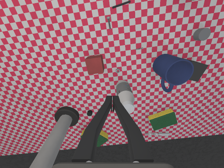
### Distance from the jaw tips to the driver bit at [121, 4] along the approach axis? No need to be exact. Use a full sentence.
Counting only the direction the gripper points, the driver bit at [121, 4] is ahead of the jaw tips by 6 in.

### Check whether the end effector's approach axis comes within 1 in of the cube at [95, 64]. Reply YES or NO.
NO

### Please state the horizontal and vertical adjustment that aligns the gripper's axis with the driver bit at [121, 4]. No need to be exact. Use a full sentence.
Centering the claw on the driver bit at [121, 4] means moving it 1 in to the right and 7 in up.

